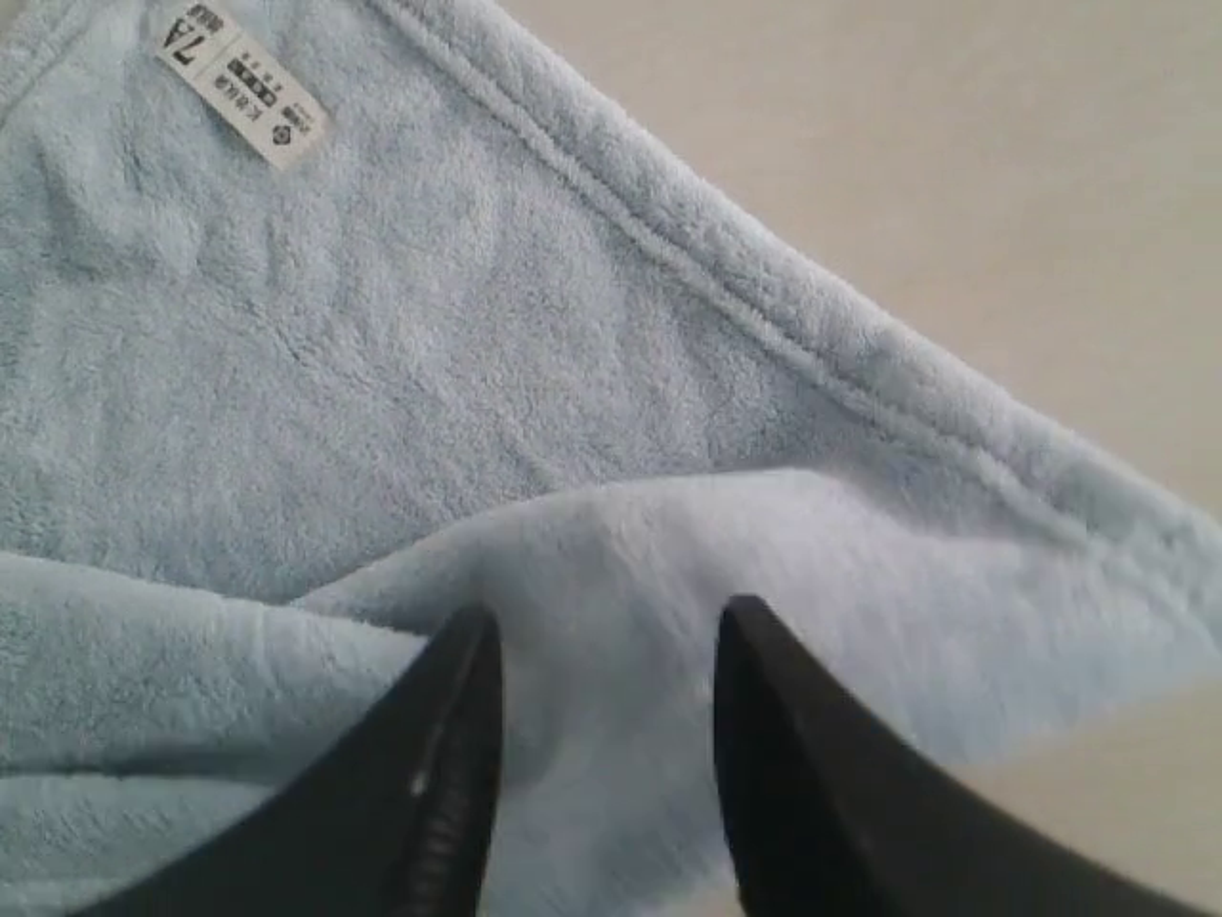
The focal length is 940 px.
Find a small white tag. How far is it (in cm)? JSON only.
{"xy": [205, 46], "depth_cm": 25.3}
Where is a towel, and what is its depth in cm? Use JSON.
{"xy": [392, 381], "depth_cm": 22.9}
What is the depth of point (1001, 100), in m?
0.214
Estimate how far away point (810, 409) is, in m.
0.208
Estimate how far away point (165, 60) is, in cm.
25.6
